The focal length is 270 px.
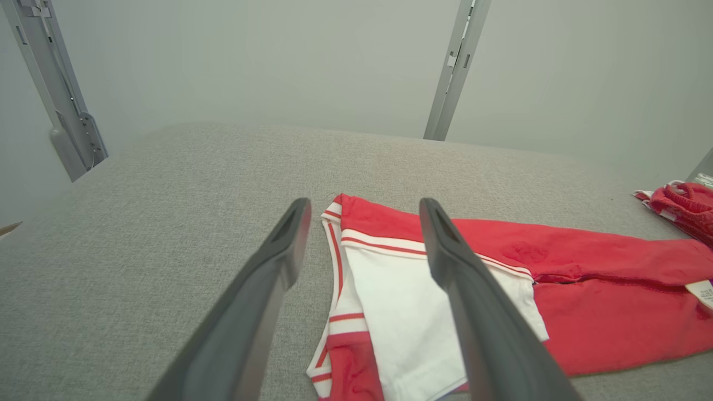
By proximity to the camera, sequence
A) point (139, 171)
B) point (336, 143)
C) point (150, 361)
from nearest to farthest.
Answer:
point (150, 361) < point (139, 171) < point (336, 143)

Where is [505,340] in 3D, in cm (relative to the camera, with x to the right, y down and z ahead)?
(3.2, 3.2, 5.6)

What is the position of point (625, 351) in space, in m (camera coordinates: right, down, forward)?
(0.220, 0.130, 0.206)

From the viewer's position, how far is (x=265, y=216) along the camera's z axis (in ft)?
0.913

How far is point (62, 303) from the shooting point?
0.613 ft

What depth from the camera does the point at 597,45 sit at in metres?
0.721

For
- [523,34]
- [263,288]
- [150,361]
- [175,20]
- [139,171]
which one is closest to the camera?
[263,288]

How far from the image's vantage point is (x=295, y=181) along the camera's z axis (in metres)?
0.336

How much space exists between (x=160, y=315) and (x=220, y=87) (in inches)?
27.24

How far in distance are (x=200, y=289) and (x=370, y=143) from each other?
0.335m

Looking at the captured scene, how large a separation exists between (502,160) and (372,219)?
345 mm

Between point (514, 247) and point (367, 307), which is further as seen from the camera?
point (514, 247)

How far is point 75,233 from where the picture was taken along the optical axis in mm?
240

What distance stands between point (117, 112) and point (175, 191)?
68.3cm

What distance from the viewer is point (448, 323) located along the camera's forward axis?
0.193 m

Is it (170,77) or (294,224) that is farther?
(170,77)

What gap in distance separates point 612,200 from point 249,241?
52.1 centimetres

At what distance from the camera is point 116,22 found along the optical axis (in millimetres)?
623

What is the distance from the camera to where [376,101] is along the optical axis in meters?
0.778

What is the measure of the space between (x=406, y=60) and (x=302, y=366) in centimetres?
73.7

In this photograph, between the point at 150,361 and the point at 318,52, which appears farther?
the point at 318,52

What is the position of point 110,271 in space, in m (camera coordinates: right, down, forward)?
(-0.199, 0.065, 0.212)

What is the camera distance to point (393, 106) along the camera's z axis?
79.0 cm
